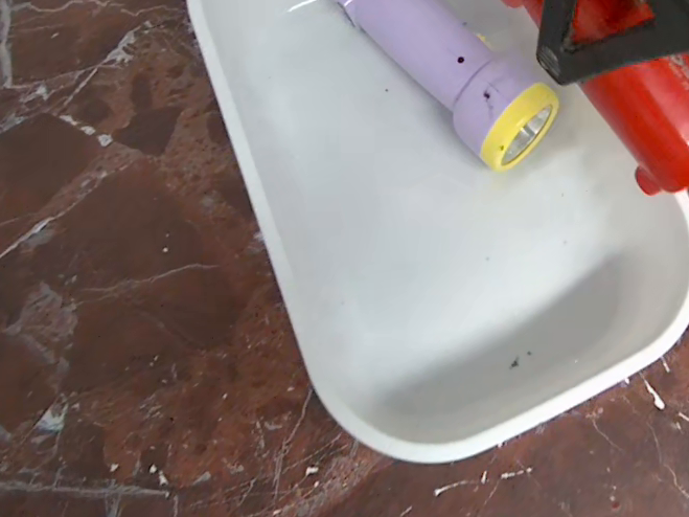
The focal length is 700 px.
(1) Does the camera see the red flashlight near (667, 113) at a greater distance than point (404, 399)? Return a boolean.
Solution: False
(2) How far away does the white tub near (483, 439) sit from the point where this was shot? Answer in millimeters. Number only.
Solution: 253
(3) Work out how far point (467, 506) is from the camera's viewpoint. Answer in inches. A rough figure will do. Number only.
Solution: 12
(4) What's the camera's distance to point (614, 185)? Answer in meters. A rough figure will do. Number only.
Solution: 0.32
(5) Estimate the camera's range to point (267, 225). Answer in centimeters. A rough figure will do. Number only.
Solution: 28
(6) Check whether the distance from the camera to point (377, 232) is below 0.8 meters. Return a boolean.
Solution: True
